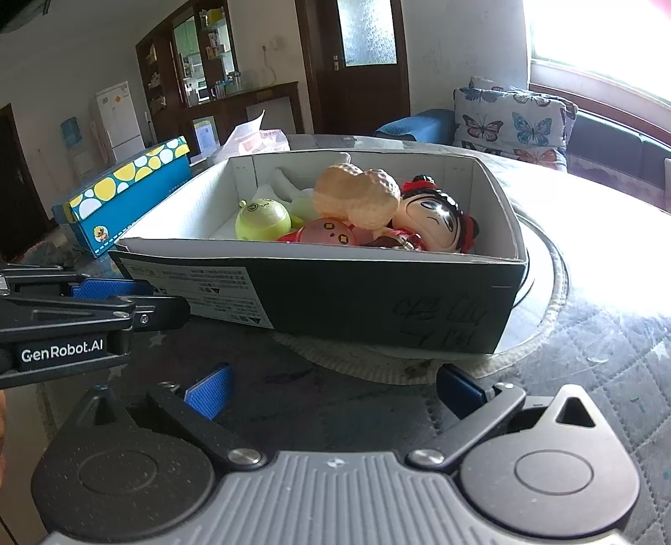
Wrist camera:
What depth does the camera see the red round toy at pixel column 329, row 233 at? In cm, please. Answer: 20.5 cm
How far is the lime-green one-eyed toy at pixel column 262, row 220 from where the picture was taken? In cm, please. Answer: 24.5 cm
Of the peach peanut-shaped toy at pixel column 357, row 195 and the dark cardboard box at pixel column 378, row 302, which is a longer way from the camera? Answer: The peach peanut-shaped toy
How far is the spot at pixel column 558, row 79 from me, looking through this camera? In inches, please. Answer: 55.2 in
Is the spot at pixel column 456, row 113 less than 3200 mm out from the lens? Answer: Yes
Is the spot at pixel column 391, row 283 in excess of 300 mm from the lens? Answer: No
